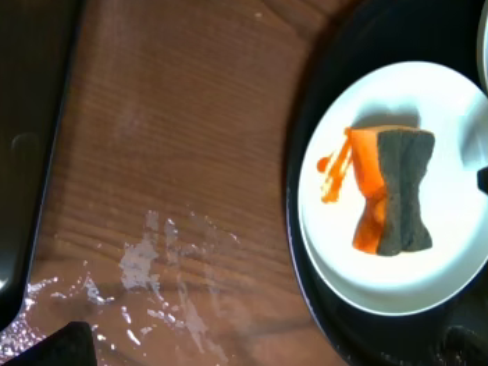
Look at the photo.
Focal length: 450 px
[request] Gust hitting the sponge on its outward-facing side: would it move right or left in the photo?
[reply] left
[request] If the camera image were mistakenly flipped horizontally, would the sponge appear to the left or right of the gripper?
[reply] left
